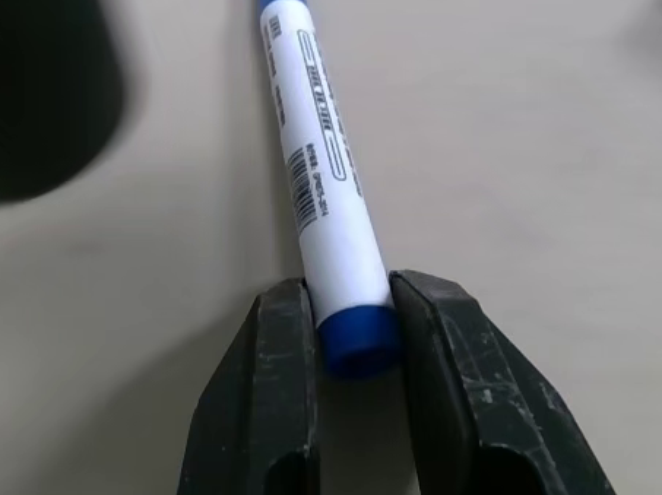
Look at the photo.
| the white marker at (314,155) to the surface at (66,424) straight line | 6.4 cm |
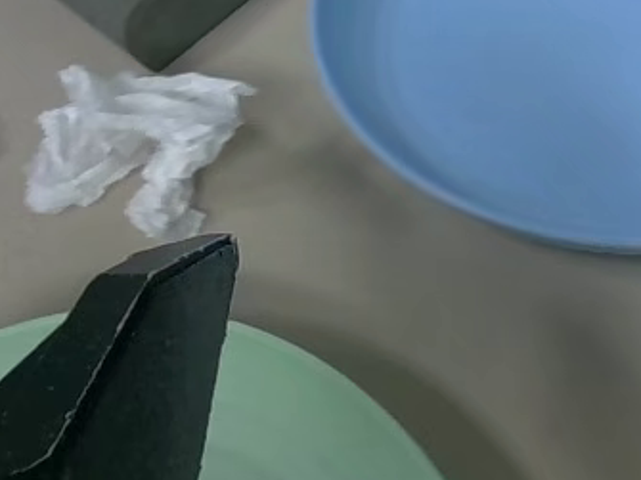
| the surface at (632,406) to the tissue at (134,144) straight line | 14.7 cm |
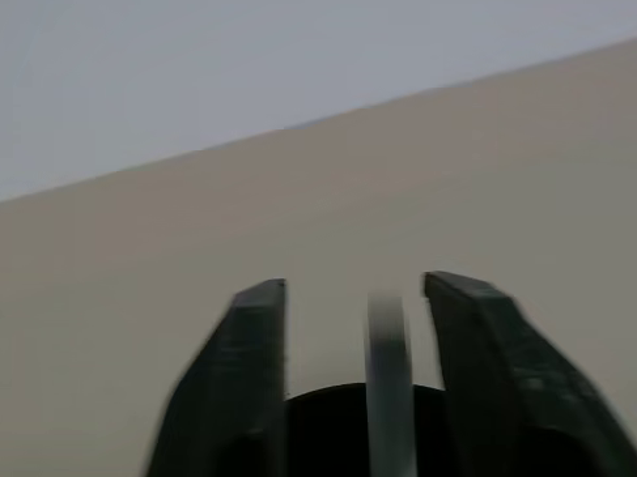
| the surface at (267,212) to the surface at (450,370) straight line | 30.1 cm |
